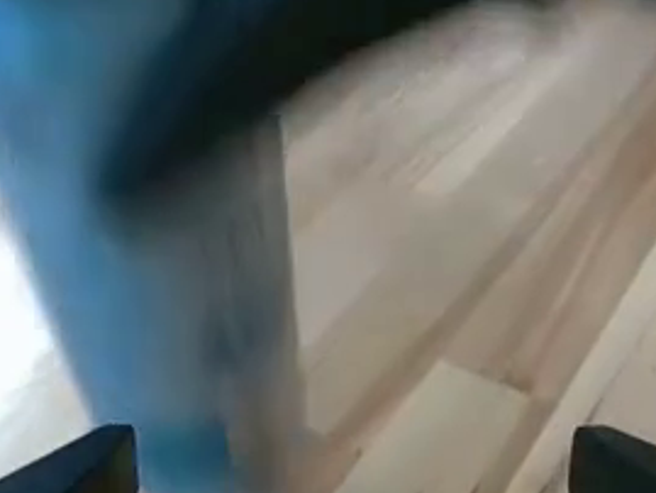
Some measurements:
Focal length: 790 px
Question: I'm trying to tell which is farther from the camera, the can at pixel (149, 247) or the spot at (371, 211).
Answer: spot at (371, 211)

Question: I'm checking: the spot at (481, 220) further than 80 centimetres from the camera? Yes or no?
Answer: no

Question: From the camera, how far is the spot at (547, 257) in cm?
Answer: 32.2

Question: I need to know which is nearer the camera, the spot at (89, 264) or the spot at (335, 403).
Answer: spot at (89, 264)

